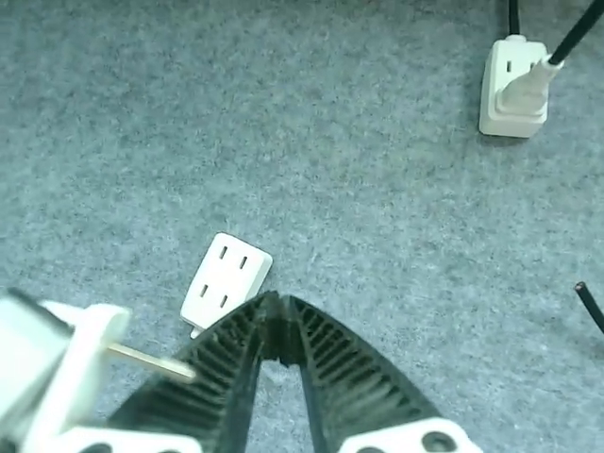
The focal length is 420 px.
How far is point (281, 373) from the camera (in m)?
0.22
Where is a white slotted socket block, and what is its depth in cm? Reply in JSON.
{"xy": [229, 277], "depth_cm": 21.8}
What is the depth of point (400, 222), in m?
0.24
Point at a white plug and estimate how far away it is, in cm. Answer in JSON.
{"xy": [519, 73], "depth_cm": 23.1}
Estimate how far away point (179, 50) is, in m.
0.29
